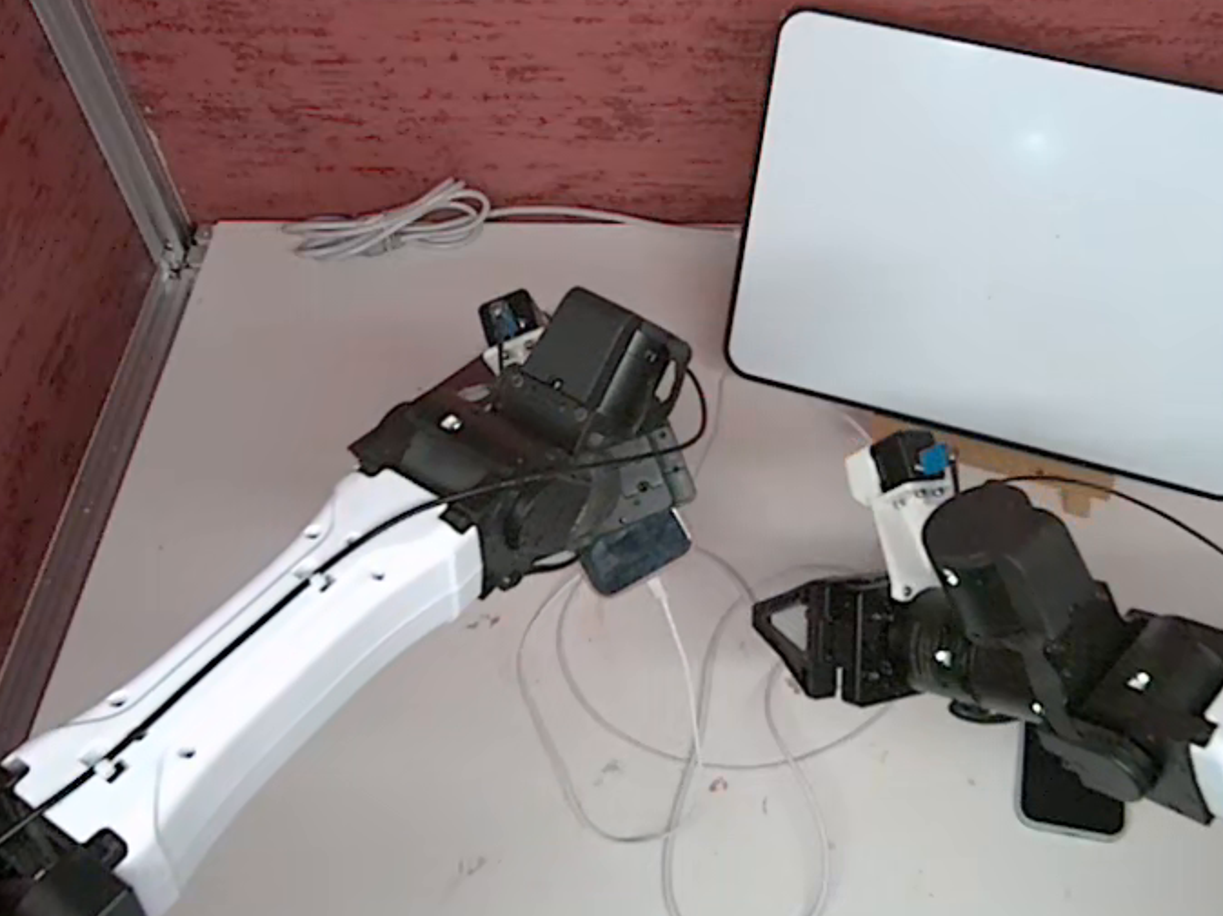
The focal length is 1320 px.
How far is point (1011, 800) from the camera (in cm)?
89.2
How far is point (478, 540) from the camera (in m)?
0.541
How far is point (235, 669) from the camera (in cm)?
47.6
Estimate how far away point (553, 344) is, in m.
0.623
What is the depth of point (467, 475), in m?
0.550
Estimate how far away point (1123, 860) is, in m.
0.870
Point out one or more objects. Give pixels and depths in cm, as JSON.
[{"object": "white power strip cord", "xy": [449, 204], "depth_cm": 122.0}, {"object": "white board black frame", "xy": [1071, 260], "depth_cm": 91.8}]
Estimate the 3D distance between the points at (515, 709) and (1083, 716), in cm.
47.1
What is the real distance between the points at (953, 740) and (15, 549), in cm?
73.0
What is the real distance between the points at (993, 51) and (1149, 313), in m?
0.216
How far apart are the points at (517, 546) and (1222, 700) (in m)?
0.315
